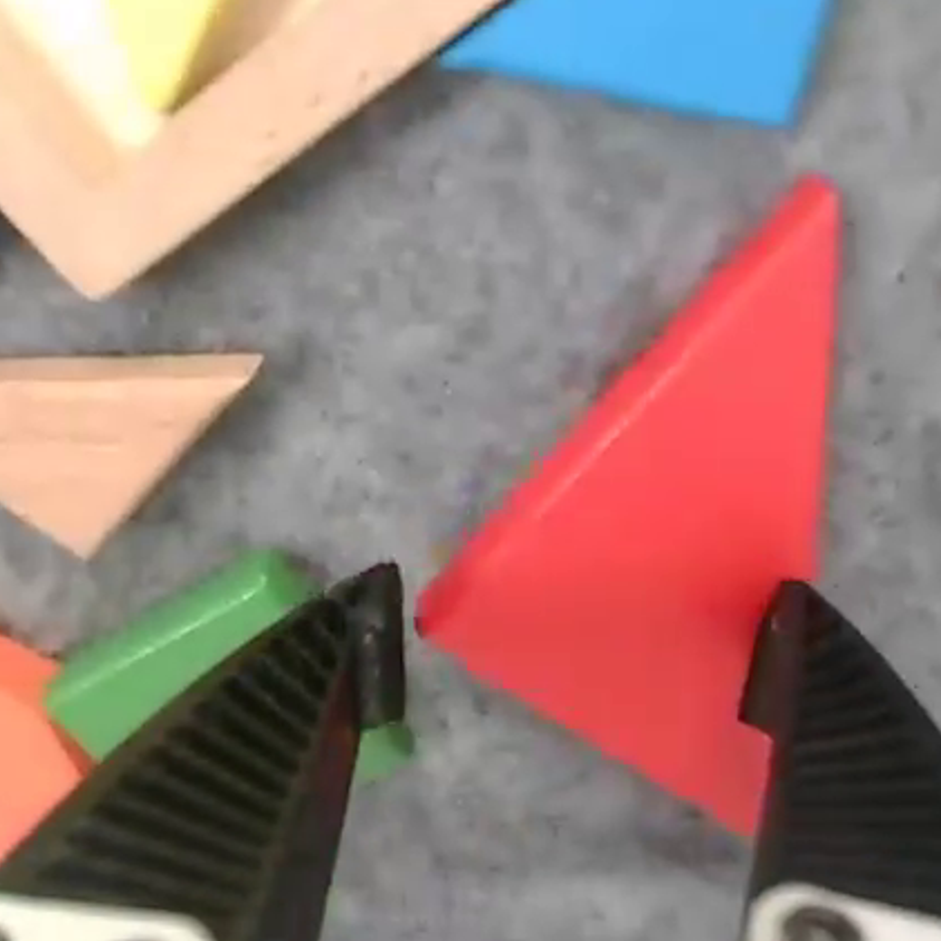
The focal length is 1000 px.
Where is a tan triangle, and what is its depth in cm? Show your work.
Position in the image: (68, 439)
Edges: (48, 358), (51, 535)
Size in pixels = sqrt((51 - 48)**2 + (535 - 358)**2) = 177 px
Real size ~ 2.1 cm
Depth = focal length * real size / size in pixels = 1000 * 2.1 / 177 = 11.9 cm
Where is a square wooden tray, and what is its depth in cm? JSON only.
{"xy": [106, 208], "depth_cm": 10.1}
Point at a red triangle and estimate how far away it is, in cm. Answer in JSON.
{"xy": [609, 595], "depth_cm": 11.8}
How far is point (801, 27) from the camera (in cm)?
9.1
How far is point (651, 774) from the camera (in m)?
0.132
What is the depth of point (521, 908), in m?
0.156
